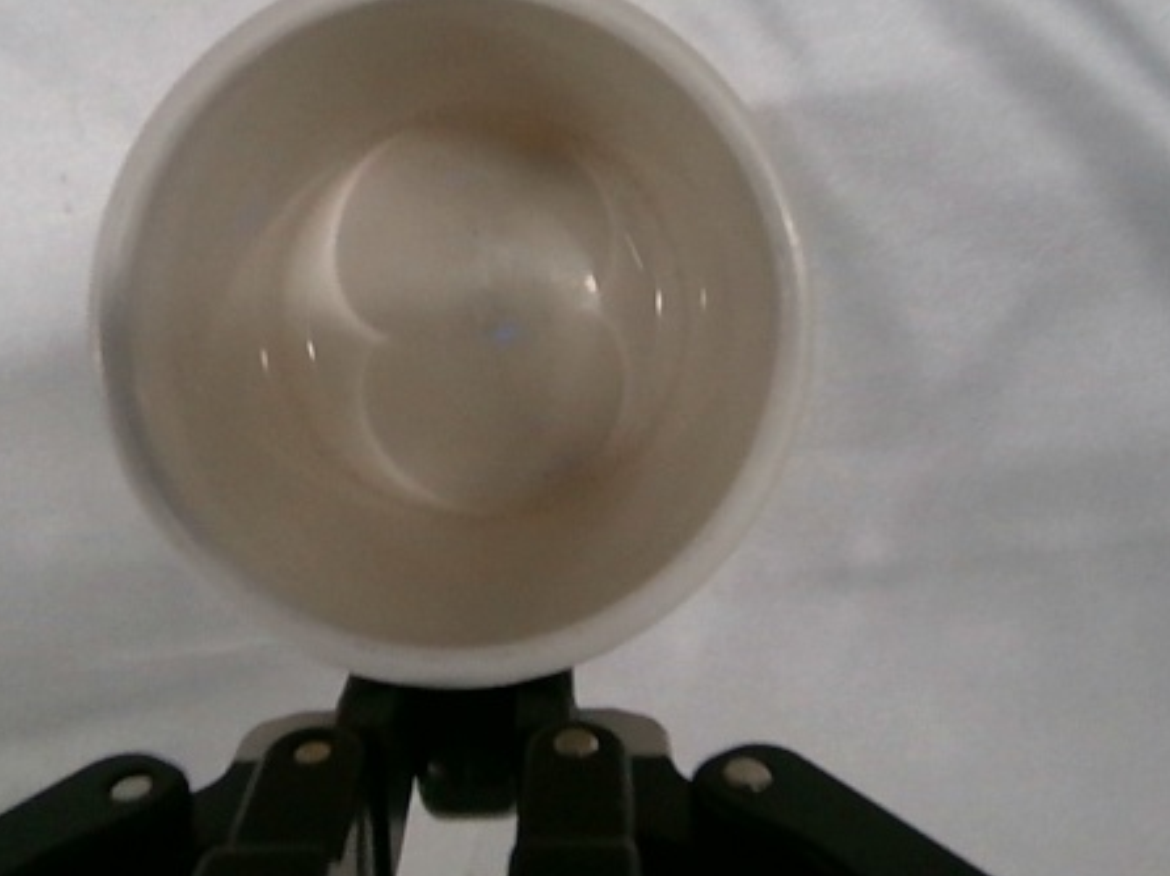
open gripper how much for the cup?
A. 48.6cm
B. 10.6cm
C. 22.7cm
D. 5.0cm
B
